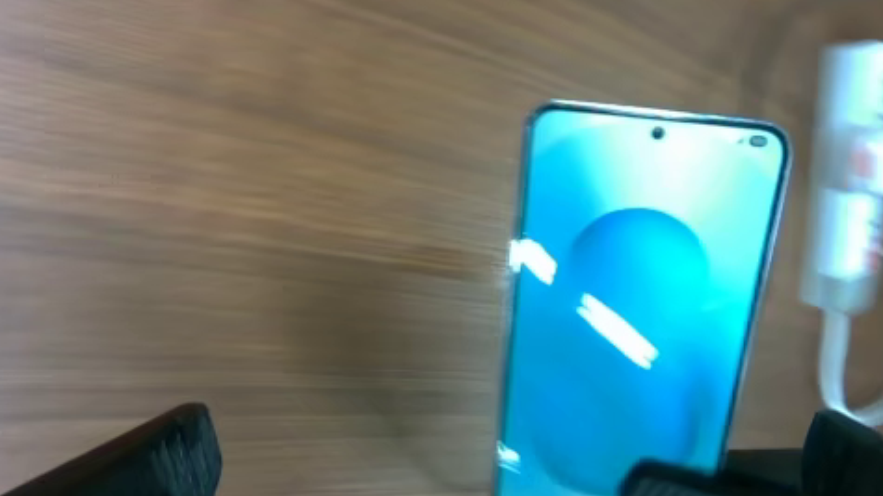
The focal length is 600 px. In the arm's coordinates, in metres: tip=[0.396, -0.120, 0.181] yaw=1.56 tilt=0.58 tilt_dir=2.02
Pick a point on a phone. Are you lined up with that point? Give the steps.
Phone: at (651, 184)
Spot straight below the gripper: (288, 222)
Error right in the image: about 0.067 m
Error up in the image: about 0.031 m
Image right, in the arm's axes = (cos(yaw), sin(yaw)) = (cos(1.56), sin(1.56)) = (0.011, 1.000)
Image up, in the arm's axes = (-sin(yaw), cos(yaw)) = (-1.000, 0.011)
Move = error right * image right + error up * image up = 0.067 * (0.011, 1.000) + 0.031 * (-1.000, 0.011) = (-0.030, 0.067) m
New position = tip + move = (0.396, -0.120) + (-0.030, 0.067) = (0.366, -0.053) m
Length of the move = sqrt((-0.030)^2 + 0.067^2) = 0.073 m
Lined up (within 0.02 m)? 0.073 >= 0.02, so no
